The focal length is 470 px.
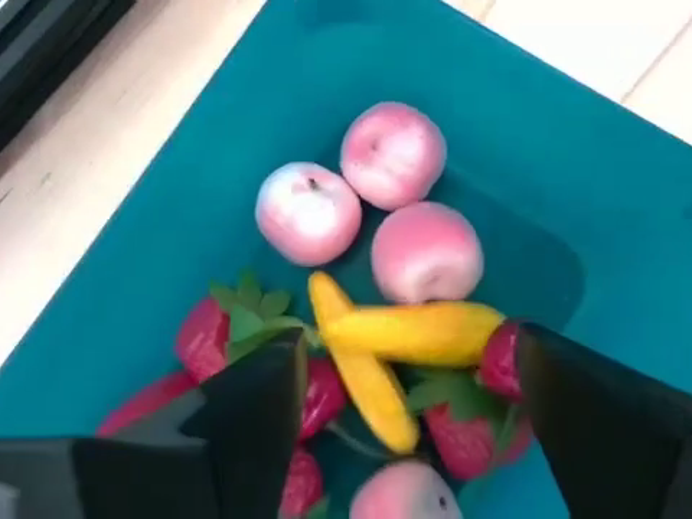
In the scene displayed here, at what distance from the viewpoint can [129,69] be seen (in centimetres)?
18.3

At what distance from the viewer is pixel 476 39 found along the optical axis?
11.0 centimetres

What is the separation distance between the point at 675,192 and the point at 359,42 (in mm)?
91

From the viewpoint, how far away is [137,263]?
122 millimetres

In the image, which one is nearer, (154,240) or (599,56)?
(154,240)

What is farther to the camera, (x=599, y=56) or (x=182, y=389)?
(x=599, y=56)

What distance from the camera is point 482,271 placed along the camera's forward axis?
157 millimetres

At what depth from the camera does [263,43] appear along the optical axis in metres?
0.12

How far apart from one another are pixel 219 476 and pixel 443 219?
0.10 meters

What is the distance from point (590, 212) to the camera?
0.448 feet

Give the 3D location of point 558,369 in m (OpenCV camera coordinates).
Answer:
(0.039, 0.020, 0.083)

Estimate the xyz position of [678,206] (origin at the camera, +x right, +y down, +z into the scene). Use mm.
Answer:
(85, -13, 115)

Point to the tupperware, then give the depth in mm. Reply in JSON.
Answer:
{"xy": [620, 188], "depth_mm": 122}

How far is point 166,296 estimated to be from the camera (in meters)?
0.14

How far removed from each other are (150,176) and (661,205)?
0.13m

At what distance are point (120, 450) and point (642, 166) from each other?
0.406 feet

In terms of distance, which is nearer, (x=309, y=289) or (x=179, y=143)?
(x=179, y=143)

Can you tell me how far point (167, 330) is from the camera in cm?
14.4
